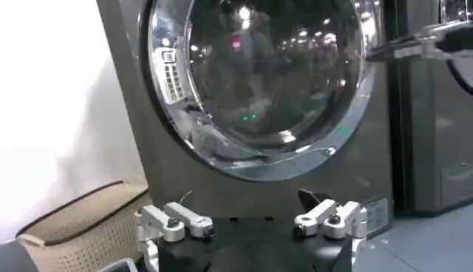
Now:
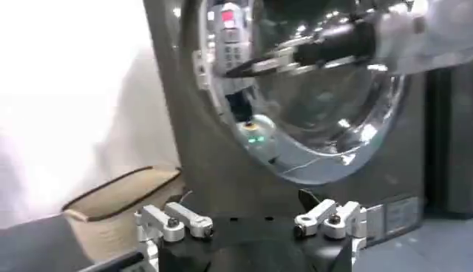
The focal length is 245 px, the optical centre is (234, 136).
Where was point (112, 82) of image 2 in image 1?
[77, 93]
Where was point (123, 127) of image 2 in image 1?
[90, 140]
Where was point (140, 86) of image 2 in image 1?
[108, 97]
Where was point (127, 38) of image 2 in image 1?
[92, 47]
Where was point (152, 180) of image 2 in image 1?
[121, 195]
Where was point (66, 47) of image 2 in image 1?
[22, 56]
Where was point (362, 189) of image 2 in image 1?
[334, 192]
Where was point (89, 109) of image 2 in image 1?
[52, 121]
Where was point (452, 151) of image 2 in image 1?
[416, 151]
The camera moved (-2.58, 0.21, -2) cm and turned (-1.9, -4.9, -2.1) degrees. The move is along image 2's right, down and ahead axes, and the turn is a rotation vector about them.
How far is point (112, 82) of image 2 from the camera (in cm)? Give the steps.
Match in image 1: (77, 93)
Lens distortion: small
With the camera's turn undone = (77, 93) rotated by (1.9, 4.9, 2.1) degrees = (106, 82)
Shift in x = 106 - 112 = -6 px, too small to triangulate
Estimated depth ≈ 127.2 cm
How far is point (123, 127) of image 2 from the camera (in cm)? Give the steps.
Match in image 1: (90, 140)
Lens distortion: small
With the camera's turn undone = (90, 140) rotated by (1.9, 4.9, 2.1) degrees = (117, 127)
Shift in x = 117 - 123 = -6 px, too small to triangulate
Estimated depth ≈ 131.7 cm
